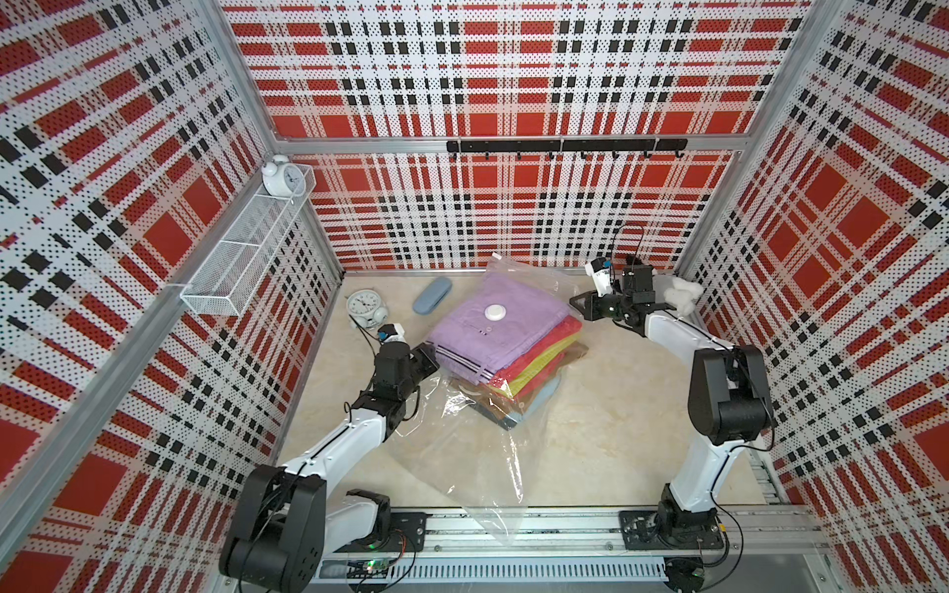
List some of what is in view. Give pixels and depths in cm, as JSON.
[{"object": "white alarm clock", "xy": [284, 179], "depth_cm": 81.7}]
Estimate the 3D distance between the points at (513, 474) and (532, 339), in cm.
29.0
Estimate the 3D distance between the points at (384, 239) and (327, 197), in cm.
20.8
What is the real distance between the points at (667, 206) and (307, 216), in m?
1.070
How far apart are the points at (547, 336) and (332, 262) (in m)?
0.773
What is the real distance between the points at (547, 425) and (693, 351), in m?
0.440
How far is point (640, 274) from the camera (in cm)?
76.6
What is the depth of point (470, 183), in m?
1.036
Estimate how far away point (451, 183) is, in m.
1.030
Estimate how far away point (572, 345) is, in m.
0.947
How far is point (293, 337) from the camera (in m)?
1.017
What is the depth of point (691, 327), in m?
0.626
